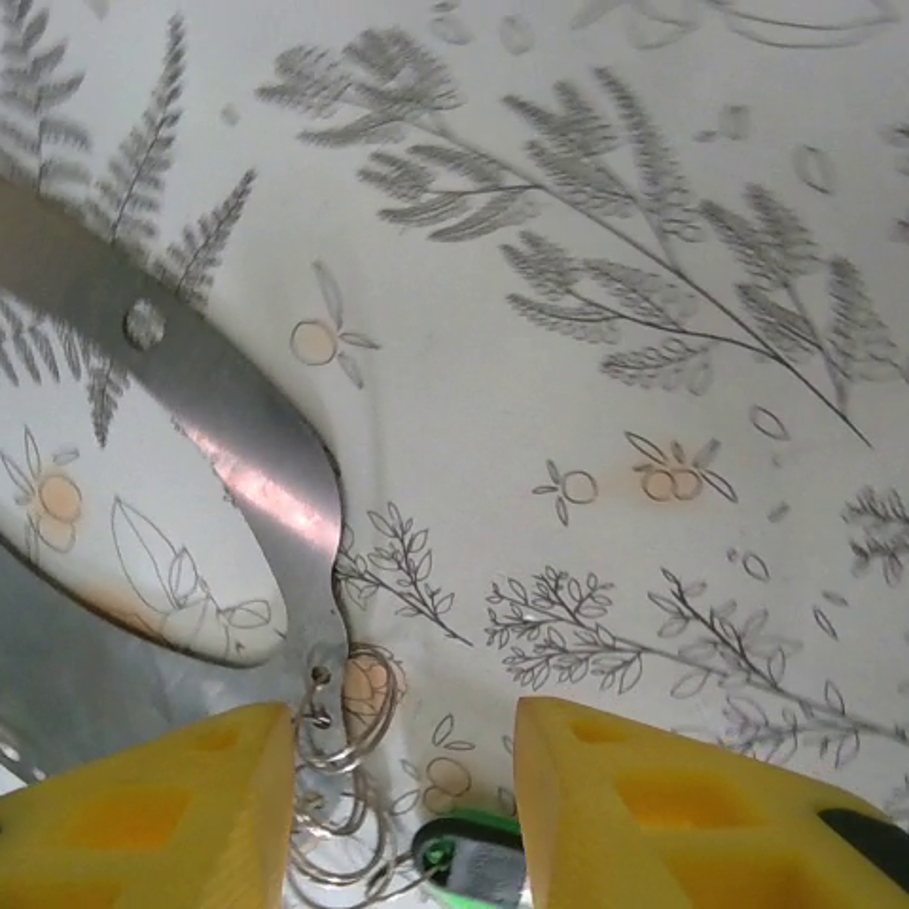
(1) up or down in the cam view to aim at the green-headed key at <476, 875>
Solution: Move the hand down.
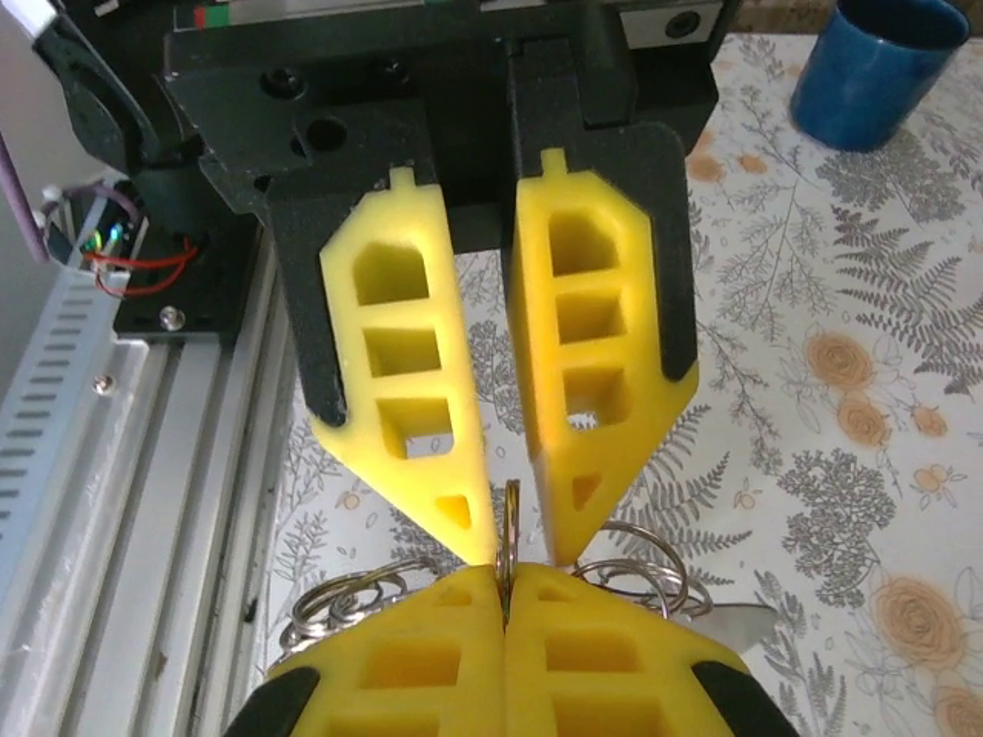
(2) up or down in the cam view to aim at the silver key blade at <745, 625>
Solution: Move the hand down.
